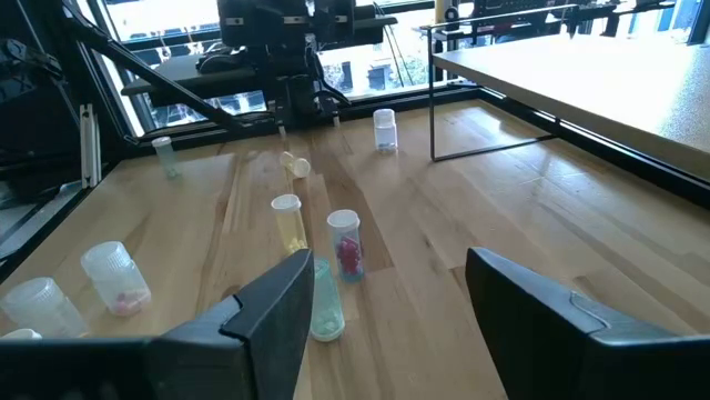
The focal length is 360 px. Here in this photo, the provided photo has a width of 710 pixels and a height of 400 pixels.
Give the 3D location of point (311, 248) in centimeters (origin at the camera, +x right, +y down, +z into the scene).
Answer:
(-5.3, 5.0, 37.7)

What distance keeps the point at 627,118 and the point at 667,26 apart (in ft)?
12.352

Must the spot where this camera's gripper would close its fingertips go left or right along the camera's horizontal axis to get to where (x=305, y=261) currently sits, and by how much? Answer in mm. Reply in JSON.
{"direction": "left", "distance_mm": 25}

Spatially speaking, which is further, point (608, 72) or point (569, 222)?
point (569, 222)

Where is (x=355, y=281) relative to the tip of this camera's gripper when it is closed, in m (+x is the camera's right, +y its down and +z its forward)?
(-0.016, 0.055, 0.220)

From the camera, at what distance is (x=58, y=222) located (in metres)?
0.495

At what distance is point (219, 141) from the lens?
70.7 cm

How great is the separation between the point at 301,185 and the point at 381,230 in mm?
167

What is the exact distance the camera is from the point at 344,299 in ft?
1.023

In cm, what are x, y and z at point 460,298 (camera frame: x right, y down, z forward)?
(8.3, 8.1, 29.9)

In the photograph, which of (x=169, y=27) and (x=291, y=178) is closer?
(x=291, y=178)

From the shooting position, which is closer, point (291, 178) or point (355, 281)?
point (355, 281)

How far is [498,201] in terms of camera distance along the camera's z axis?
41.9 centimetres

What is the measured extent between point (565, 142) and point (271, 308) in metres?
0.582

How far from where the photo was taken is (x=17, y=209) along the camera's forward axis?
0.541m

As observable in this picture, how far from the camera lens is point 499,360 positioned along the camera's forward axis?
8.7 cm

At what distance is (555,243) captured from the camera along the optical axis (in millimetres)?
347

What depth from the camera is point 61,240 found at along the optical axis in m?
0.445

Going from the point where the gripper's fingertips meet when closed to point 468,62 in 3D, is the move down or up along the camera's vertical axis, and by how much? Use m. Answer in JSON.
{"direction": "up", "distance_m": 0.169}

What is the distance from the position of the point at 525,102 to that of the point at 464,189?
17.6 centimetres

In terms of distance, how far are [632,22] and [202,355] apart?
378.8 centimetres

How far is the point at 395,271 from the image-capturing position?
13.20 inches

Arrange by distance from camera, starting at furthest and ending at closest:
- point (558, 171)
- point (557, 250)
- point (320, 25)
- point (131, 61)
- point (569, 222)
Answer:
point (131, 61) > point (320, 25) > point (558, 171) > point (569, 222) > point (557, 250)

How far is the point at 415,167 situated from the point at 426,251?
19.2 cm

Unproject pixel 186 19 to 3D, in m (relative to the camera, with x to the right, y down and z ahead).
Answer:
(-1.224, -1.268, 2.493)

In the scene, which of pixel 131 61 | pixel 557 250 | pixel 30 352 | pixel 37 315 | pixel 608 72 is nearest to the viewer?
pixel 30 352

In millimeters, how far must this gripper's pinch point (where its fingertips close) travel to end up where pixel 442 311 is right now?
202
